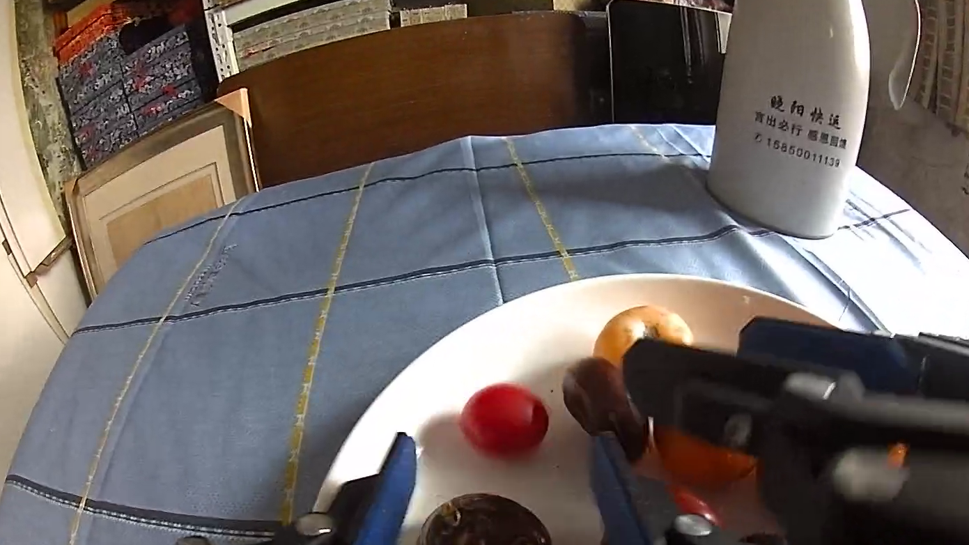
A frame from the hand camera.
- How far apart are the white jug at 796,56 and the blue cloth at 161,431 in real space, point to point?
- ~49.0 centimeters
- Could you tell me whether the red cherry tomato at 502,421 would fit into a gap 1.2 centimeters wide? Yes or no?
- no
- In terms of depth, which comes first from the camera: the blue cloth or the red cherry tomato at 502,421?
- the red cherry tomato
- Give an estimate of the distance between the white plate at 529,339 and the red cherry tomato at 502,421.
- ~4.8 centimeters
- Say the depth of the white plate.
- ~18.5 centimeters
